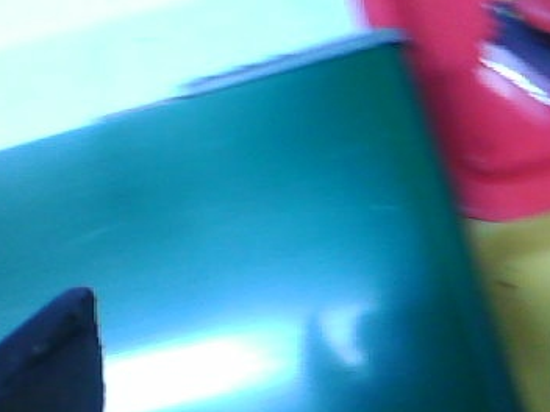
**distance from camera to the spot at pixel (303,239), in centimeters?**
24.8

**Determine whether the spot at pixel (174,153) is positioned farther from the camera than the spot at pixel (58,74). Yes or no?**
No.

**Tell me how far into the scene the spot at pixel (19,250) sits, measured from the camera. (Unit: centimeters)**
26.3

